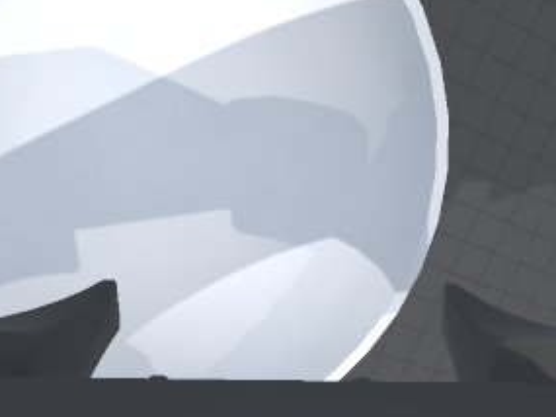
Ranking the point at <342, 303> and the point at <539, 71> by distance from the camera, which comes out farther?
The point at <539, 71>
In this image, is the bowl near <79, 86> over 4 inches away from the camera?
Yep
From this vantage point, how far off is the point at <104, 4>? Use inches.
About 6.4 inches
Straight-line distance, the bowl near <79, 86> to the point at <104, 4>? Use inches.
About 0.9 inches
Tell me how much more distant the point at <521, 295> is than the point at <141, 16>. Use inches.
About 1.9 inches
